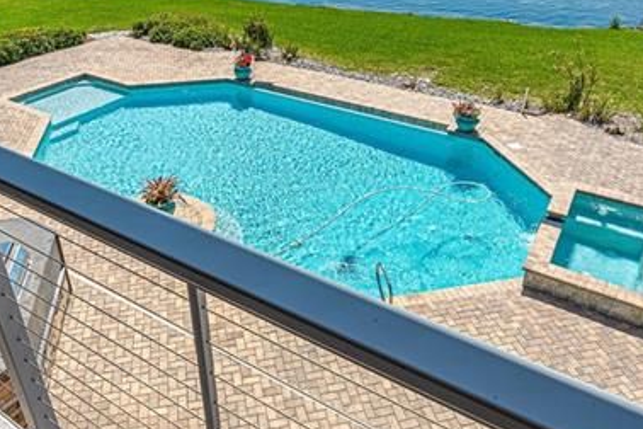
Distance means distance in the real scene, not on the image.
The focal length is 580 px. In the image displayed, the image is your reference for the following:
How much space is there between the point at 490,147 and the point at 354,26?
34.0ft

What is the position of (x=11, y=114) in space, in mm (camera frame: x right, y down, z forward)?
(-6570, -2136, 12047)

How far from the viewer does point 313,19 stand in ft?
69.1

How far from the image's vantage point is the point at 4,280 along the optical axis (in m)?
1.71

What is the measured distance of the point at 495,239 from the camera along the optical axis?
31.4ft

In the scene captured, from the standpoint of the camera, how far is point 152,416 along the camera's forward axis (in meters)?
5.54

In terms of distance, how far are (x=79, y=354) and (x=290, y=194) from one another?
5178 mm

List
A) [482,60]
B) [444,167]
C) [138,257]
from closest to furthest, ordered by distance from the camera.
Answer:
1. [138,257]
2. [444,167]
3. [482,60]

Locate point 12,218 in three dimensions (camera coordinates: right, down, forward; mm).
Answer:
(-3938, 31, 7372)

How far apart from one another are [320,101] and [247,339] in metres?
7.77

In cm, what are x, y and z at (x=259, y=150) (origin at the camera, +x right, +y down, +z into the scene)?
(-130, -137, 1207)

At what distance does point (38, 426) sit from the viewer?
206 centimetres

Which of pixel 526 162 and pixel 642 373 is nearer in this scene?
pixel 642 373

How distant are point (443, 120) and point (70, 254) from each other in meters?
7.72

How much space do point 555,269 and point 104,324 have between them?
542 cm

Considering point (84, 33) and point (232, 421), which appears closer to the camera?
point (232, 421)

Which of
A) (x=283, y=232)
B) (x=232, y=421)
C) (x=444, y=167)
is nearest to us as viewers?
(x=232, y=421)

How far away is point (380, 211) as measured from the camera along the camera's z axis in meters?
10.3

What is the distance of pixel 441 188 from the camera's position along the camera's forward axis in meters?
10.9

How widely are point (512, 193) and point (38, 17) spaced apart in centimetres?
1775

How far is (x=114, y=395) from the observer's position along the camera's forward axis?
5.96m

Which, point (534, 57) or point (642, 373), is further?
point (534, 57)

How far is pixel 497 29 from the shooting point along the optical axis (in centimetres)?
2019
